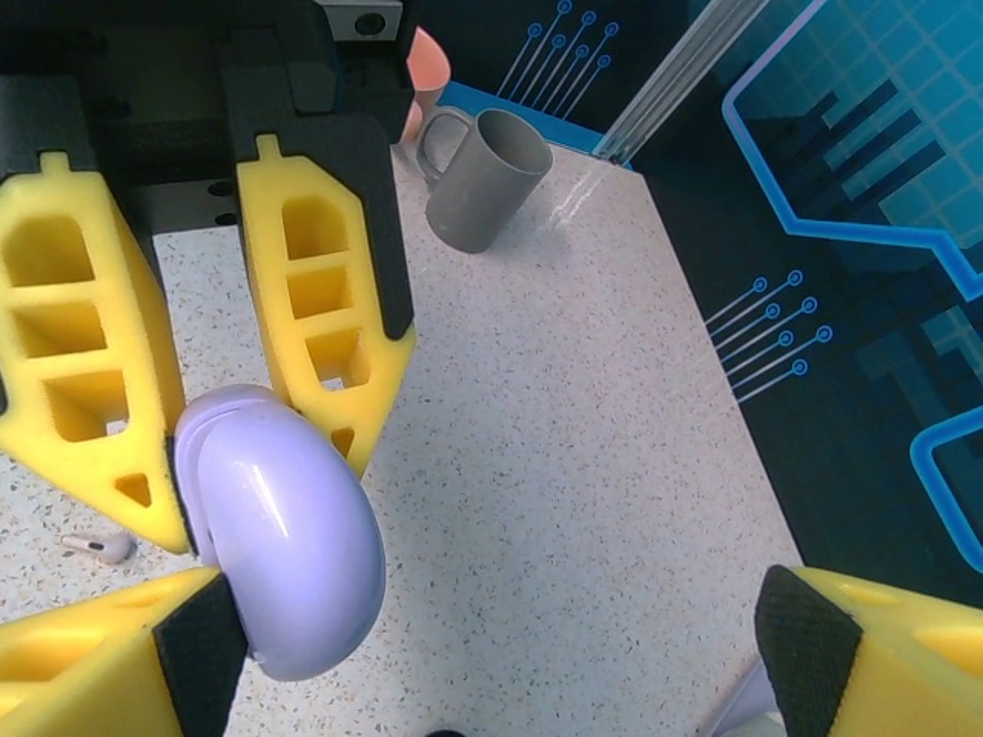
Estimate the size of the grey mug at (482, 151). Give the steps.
Physical size ≈ 12.7 cm
Endpoints: (428, 221), (512, 113)
Apparent size = sqrt((512 - 428)^2 + (221 - 113)^2) = 137 px
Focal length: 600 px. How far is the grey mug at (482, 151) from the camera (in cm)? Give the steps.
Distance from the camera = focal length * physical size / apparent size = 600 * 12.7 / 137 = 55.6 cm
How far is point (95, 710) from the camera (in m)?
0.060
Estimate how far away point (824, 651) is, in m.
0.076
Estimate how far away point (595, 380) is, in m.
0.605
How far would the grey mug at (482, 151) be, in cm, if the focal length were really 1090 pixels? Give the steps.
Distance from the camera = focal length * physical size / apparent size = 1090 * 12.7 / 137 = 101.0 cm
